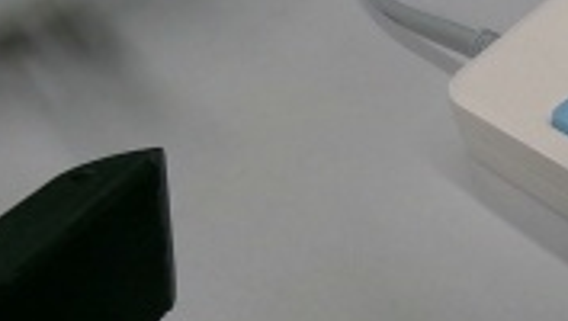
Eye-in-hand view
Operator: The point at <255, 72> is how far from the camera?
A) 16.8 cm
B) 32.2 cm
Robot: B) 32.2 cm
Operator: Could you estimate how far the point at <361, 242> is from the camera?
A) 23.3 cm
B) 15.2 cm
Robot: A) 23.3 cm
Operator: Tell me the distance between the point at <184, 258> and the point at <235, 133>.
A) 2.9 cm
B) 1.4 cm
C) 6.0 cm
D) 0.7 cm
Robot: C) 6.0 cm
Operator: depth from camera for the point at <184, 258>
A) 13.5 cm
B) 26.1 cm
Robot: B) 26.1 cm
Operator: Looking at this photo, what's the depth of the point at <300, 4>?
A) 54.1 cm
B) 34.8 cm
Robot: B) 34.8 cm
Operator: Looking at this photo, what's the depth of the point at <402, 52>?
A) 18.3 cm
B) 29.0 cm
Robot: B) 29.0 cm
